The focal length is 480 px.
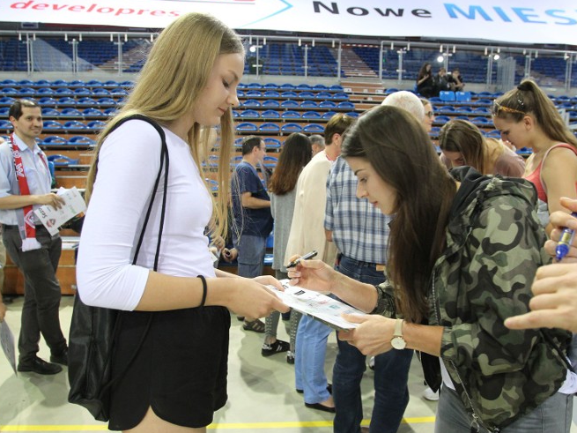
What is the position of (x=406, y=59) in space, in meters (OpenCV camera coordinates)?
(3.60, -4.77, 14.63)

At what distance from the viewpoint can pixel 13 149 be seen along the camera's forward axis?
3338mm

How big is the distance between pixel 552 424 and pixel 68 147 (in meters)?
9.82

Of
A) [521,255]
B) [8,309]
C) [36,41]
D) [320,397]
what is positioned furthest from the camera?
[36,41]

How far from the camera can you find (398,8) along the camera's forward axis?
1057 cm

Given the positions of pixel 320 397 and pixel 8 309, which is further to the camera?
pixel 8 309

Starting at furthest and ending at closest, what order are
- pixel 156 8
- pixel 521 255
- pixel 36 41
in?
pixel 36 41
pixel 156 8
pixel 521 255

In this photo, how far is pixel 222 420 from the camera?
2967mm

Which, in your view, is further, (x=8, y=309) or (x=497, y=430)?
(x=8, y=309)

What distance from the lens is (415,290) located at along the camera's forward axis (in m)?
1.26

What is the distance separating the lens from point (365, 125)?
1.21 metres

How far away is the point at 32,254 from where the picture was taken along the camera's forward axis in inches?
132

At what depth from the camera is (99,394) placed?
1.07 meters

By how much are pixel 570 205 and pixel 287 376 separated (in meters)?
2.88

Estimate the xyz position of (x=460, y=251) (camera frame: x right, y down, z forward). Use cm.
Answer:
(40, 8, 110)

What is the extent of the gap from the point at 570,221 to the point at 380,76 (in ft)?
46.5

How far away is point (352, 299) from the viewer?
1.53 metres

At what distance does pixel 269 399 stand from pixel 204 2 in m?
9.17

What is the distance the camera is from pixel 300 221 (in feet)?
10.2

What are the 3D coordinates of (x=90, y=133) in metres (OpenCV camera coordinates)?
(-4.03, -1.68, 10.02)

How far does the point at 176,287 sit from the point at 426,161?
66 centimetres

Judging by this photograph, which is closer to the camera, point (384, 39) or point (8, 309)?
point (8, 309)

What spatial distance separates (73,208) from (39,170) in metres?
0.35
